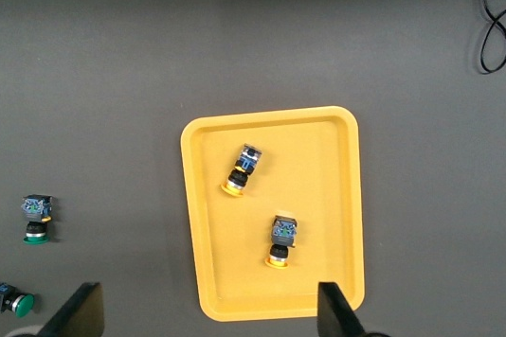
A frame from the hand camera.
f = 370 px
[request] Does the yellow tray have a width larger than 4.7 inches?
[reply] yes
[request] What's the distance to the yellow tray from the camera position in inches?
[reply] The camera is 23.0 inches from the yellow tray.
